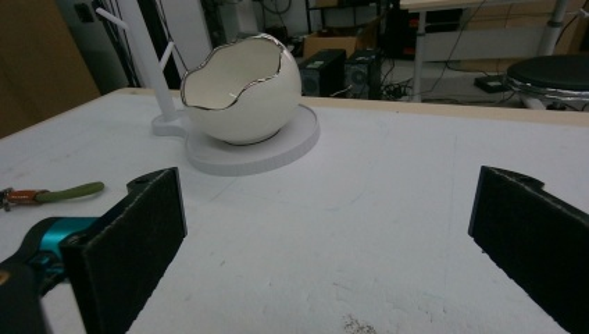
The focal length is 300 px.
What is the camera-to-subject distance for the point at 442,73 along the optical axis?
220.5cm

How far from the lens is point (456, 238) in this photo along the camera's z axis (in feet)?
0.701

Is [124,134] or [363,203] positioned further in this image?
[124,134]

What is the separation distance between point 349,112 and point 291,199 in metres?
0.189

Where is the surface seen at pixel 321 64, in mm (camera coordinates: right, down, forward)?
(149, -560, 1665)

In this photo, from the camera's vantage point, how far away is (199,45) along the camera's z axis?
7.522ft

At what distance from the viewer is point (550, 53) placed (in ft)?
4.737

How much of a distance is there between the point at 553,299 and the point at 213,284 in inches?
7.47

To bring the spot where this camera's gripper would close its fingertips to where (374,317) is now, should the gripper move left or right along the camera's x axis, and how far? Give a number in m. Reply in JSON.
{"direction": "right", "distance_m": 0.038}

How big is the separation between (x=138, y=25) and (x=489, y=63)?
2293 millimetres

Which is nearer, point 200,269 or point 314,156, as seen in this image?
point 200,269

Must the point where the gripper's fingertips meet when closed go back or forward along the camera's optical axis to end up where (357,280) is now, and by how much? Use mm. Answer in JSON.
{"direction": "forward", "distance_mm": 84}

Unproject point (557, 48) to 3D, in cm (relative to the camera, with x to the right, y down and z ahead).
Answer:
(152.7, -68.6, 174.2)

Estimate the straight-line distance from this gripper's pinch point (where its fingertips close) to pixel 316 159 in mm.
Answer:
212

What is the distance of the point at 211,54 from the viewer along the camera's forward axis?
37.0cm

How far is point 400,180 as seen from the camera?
0.903 feet

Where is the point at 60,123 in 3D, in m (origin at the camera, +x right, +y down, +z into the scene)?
(-0.417, -0.077, 0.533)

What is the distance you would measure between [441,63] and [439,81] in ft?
0.683

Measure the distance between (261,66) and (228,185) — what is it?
155mm

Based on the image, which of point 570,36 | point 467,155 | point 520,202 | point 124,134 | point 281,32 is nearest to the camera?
point 520,202

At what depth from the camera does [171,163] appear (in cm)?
35.9

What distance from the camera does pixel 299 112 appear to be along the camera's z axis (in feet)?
1.301

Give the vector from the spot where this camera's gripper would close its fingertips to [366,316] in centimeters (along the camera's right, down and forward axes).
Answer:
(3.3, 8.2, 6.4)

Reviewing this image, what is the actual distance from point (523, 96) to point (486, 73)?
1368mm

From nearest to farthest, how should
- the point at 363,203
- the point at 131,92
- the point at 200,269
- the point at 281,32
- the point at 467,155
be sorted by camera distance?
the point at 200,269 < the point at 363,203 < the point at 467,155 < the point at 131,92 < the point at 281,32

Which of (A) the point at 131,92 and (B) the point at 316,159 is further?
(A) the point at 131,92

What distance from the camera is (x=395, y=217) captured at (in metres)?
0.238
